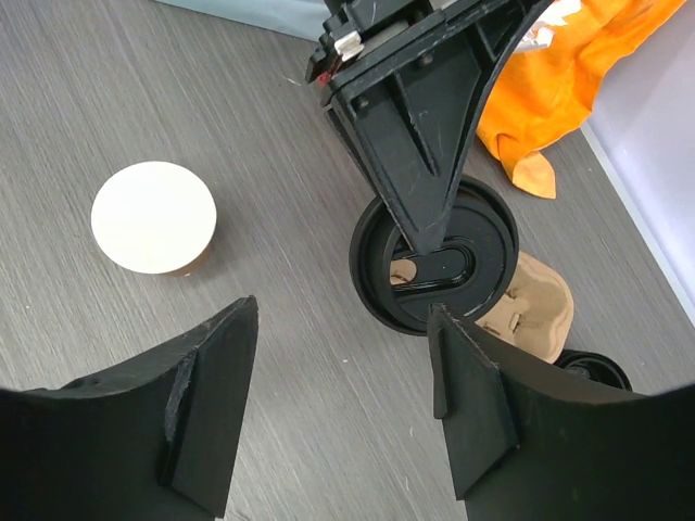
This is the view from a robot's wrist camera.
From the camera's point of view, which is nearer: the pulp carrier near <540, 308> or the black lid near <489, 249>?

the black lid

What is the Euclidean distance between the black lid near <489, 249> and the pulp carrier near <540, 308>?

26.6 centimeters

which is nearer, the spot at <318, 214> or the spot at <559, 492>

the spot at <559, 492>

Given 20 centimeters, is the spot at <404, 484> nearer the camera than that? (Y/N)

N

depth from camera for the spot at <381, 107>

17.1 centimeters

